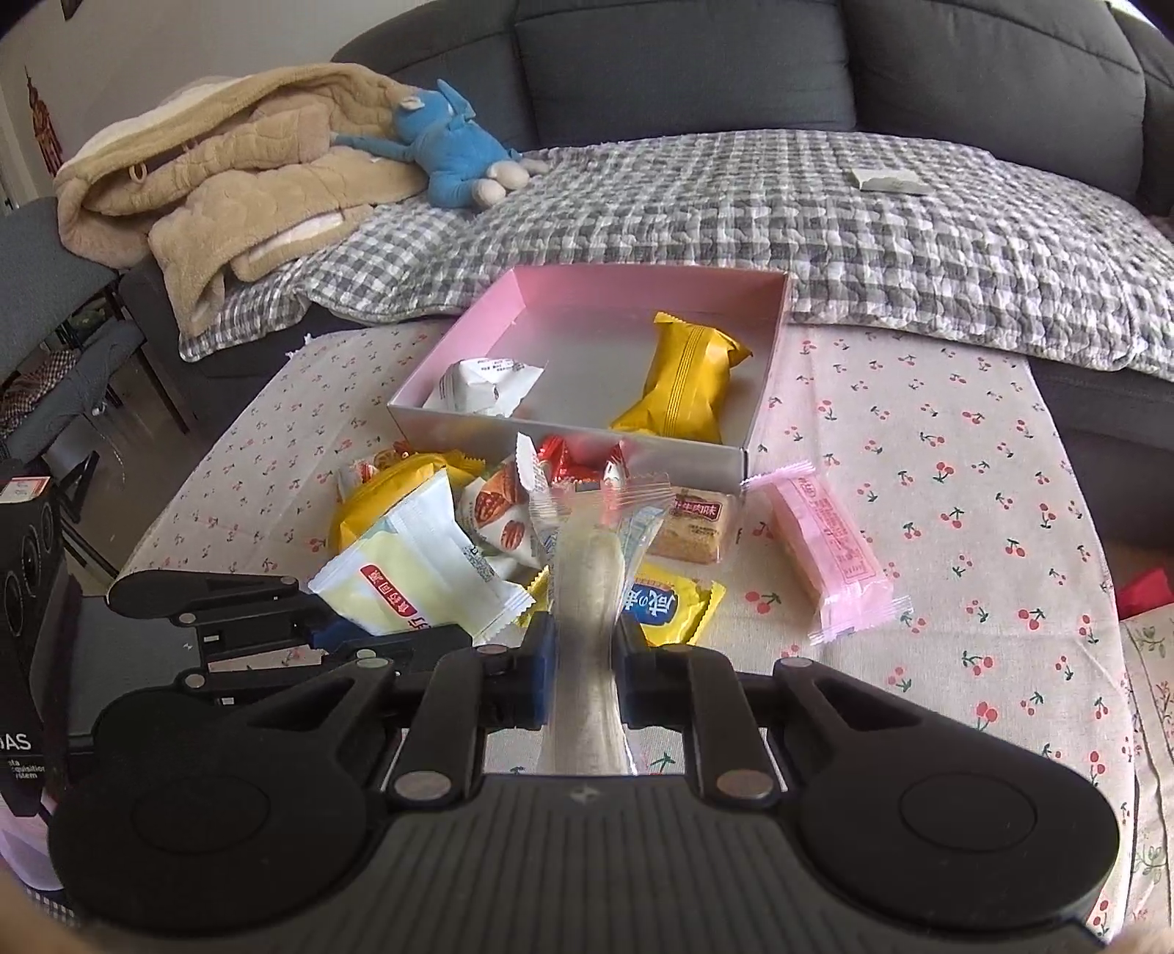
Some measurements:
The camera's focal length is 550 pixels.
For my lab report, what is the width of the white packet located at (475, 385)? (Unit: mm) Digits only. 63
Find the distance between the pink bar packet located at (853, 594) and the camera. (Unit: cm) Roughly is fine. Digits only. 22
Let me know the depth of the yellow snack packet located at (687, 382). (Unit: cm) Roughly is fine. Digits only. 32
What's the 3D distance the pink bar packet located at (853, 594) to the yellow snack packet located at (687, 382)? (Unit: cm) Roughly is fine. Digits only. 16
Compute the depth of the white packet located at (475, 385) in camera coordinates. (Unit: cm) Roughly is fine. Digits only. 35
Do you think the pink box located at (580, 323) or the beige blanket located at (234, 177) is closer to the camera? pink box
